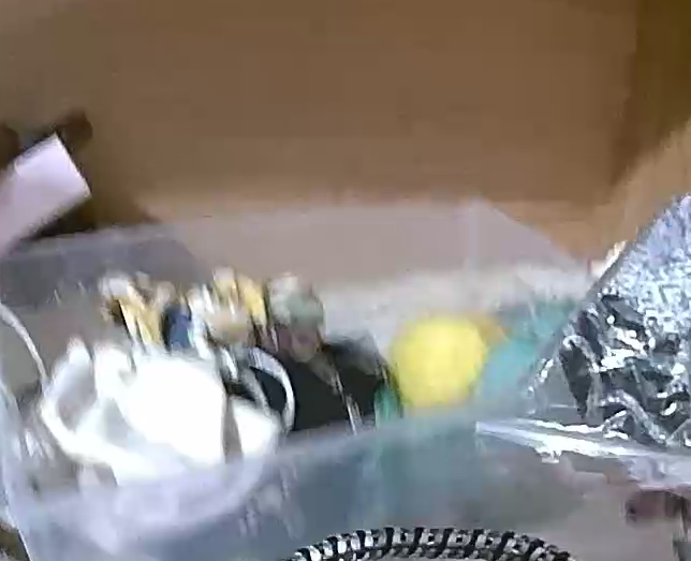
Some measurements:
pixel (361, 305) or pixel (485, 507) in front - Pixel (485, 507).
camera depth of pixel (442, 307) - 39.1 cm.
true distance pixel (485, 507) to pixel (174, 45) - 30.3 cm.
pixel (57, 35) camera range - 33.3 cm.
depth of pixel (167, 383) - 20.5 cm.
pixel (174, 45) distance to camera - 36.6 cm.
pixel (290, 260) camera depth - 33.4 cm.
